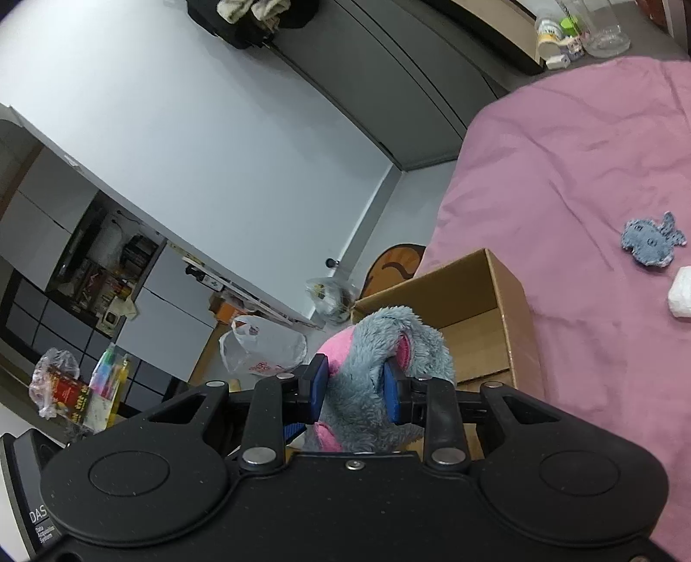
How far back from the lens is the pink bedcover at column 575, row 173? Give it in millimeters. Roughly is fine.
302
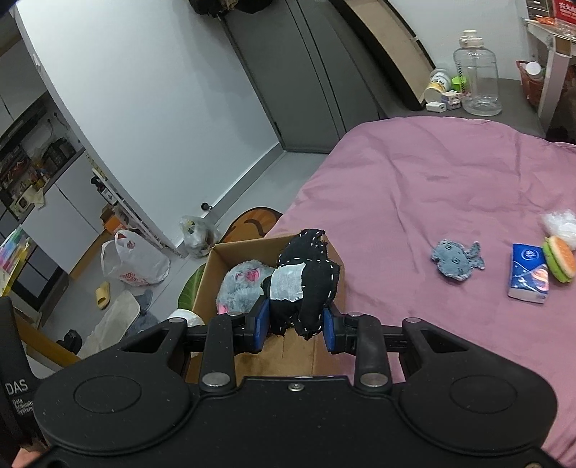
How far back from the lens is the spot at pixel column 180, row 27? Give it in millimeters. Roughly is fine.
921
